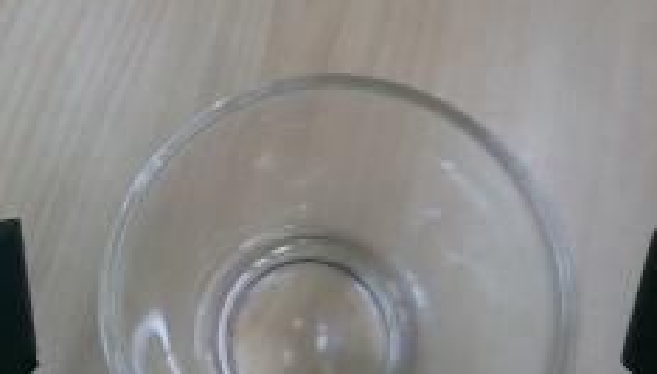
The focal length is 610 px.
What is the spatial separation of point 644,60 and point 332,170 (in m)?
0.11

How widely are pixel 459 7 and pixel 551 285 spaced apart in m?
0.10

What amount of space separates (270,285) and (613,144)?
117mm

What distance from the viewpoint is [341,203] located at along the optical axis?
0.19 metres

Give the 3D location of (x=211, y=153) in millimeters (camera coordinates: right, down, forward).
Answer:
(-37, -10, 190)

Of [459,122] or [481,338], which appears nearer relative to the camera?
[481,338]

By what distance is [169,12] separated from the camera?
20.7 centimetres

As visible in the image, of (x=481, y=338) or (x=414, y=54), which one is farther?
(x=414, y=54)

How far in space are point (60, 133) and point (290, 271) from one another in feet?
0.28

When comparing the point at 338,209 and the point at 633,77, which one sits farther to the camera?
the point at 633,77

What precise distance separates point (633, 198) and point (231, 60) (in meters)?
0.13

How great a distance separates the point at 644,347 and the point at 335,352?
3.73 inches

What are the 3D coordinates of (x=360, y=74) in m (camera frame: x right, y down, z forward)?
(0.010, -0.037, 0.205)

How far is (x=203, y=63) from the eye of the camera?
20.2cm

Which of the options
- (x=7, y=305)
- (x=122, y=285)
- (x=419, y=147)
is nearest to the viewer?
(x=7, y=305)

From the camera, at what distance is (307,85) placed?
0.661ft

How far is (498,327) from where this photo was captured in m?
0.18

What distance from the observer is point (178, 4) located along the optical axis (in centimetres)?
20.9

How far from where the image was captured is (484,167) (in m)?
0.20

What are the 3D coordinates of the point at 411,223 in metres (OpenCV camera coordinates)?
(0.025, 0.011, 0.187)

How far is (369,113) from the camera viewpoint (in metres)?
0.20

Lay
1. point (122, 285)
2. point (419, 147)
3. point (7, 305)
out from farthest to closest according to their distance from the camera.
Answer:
point (419, 147) → point (122, 285) → point (7, 305)

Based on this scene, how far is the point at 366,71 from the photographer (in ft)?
0.67
